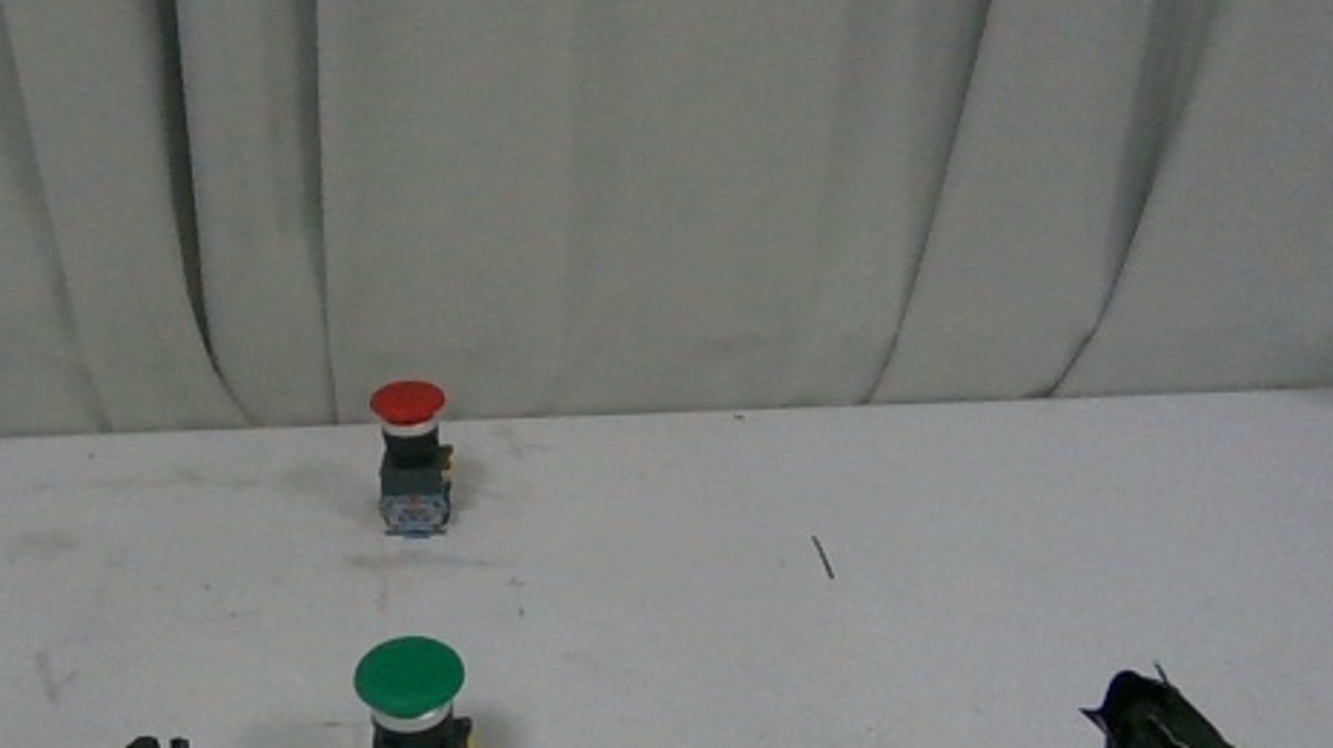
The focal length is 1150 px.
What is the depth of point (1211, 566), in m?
0.571
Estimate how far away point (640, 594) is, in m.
0.560
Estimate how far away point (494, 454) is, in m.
0.682
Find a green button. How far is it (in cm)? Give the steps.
Position in the image: (408, 674)
Edge pixels: (356, 677), (462, 677)
Apparent size = 462 − 356 = 106 px
Physical size ≈ 3.7 cm
Depth = focal length × physical size ÷ apparent size = 1150 × 3.7 ÷ 106 = 40.1 cm
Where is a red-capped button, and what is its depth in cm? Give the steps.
Position in the image: (402, 402)
Edge pixels: (371, 402), (442, 402)
Apparent size = 442 − 371 = 71 px
Physical size ≈ 3.7 cm
Depth = focal length × physical size ÷ apparent size = 1150 × 3.7 ÷ 71 = 59.9 cm
